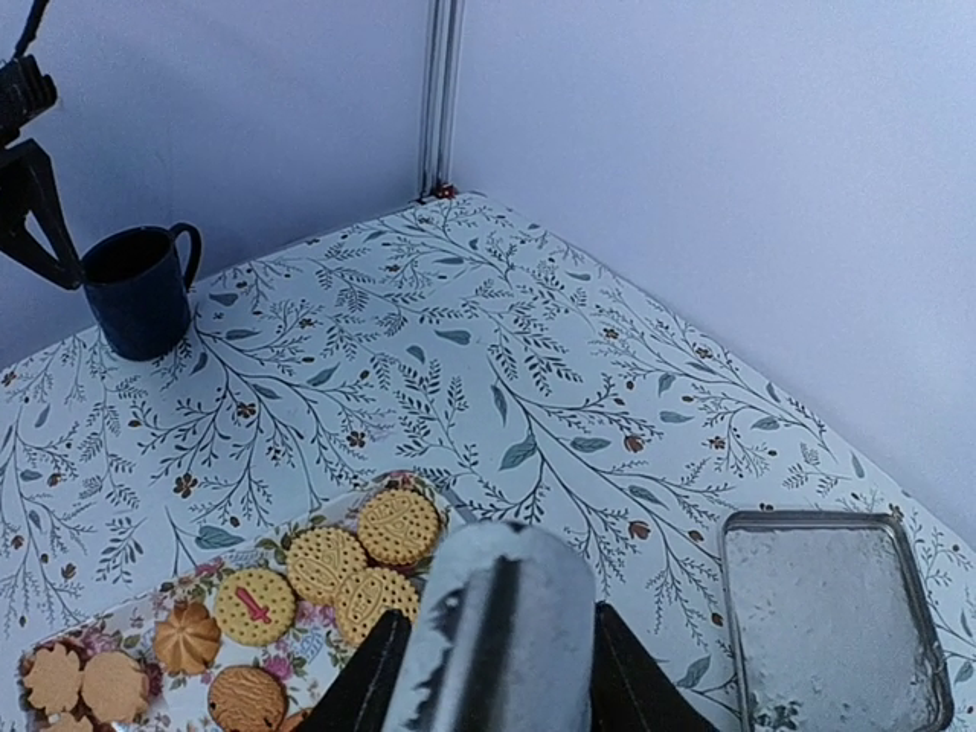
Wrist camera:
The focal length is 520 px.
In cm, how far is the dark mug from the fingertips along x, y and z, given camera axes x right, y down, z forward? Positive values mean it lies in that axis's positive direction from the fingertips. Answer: -27.0, -11.1, 23.8
